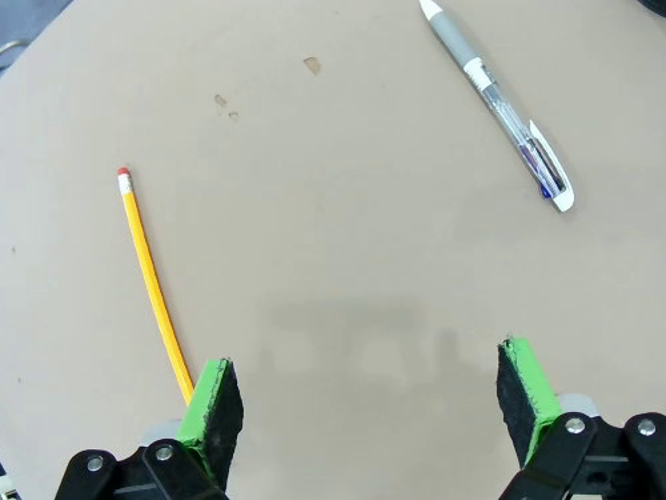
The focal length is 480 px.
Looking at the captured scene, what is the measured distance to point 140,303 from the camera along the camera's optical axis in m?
0.274

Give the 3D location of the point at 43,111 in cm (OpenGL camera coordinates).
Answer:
(-21.5, 10.1, -30.2)

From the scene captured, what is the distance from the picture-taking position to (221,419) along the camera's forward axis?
12.3cm

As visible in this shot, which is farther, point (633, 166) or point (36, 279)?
point (36, 279)

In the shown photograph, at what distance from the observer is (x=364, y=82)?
257 mm

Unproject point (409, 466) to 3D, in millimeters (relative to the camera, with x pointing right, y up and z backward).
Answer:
(40, -116, -238)

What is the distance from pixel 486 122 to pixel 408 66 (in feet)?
0.178

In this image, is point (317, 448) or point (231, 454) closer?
point (231, 454)

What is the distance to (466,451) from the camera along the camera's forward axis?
233mm

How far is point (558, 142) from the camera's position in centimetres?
23.4

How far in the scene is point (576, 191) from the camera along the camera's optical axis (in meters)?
0.231

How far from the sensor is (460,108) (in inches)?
9.69

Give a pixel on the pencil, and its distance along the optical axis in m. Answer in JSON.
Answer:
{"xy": [153, 295], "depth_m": 0.267}

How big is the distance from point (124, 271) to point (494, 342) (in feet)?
0.716

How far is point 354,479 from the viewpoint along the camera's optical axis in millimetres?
243

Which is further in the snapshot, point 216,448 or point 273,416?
point 273,416

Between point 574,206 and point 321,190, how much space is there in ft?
0.447

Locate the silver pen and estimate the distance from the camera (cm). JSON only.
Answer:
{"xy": [496, 103], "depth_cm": 23.6}

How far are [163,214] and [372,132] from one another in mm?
131
